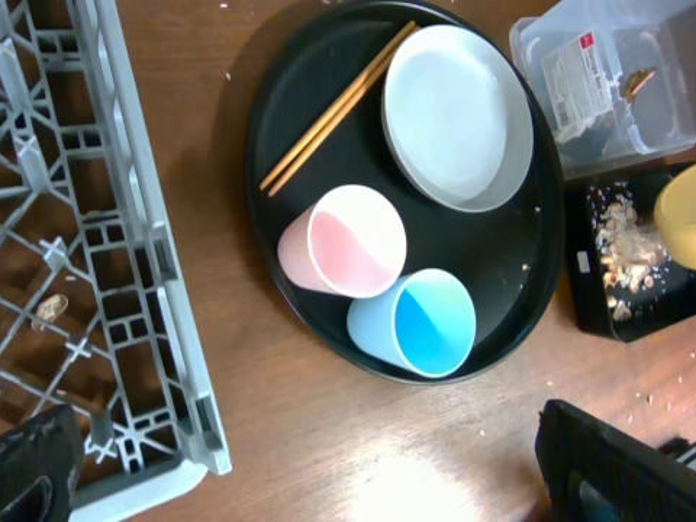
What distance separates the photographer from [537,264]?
530 mm

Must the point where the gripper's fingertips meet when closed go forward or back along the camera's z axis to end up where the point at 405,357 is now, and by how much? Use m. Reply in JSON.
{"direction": "forward", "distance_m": 0.250}

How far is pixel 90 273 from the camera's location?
11.82 inches

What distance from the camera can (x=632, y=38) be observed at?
66.3 centimetres

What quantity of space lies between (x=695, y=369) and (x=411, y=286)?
0.52m

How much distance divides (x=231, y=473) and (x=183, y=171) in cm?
23.3

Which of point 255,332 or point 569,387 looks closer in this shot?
point 255,332

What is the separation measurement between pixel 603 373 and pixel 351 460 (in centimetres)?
34.3

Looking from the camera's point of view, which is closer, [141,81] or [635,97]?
[141,81]

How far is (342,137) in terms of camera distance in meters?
0.43

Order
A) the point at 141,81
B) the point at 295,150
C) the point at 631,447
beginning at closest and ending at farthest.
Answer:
the point at 631,447, the point at 141,81, the point at 295,150

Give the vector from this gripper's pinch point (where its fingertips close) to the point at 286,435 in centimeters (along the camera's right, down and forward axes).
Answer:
(-4.2, 10.6, 28.0)

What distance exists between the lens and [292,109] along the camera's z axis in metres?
0.40

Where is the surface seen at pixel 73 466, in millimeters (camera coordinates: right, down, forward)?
(-55, 41, 89)

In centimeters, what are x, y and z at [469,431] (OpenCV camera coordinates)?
(11.7, 16.6, 46.6)

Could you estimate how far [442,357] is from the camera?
36.3 cm

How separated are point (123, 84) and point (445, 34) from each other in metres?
0.34

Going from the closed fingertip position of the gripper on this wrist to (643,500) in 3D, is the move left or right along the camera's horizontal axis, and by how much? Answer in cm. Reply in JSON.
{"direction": "right", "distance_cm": 5.0}

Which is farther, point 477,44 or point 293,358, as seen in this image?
point 477,44

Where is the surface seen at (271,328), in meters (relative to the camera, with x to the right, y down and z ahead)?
(-0.062, 0.054, 0.377)

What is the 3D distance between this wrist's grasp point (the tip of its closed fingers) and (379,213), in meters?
0.26

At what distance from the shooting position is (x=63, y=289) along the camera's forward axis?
300mm

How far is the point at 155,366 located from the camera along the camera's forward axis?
1.064 ft

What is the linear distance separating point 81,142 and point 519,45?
47.6 cm

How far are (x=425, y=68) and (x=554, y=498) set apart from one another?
45.2cm

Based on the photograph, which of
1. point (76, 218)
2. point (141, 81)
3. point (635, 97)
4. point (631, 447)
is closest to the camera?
point (631, 447)

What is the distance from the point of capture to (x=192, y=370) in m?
0.25
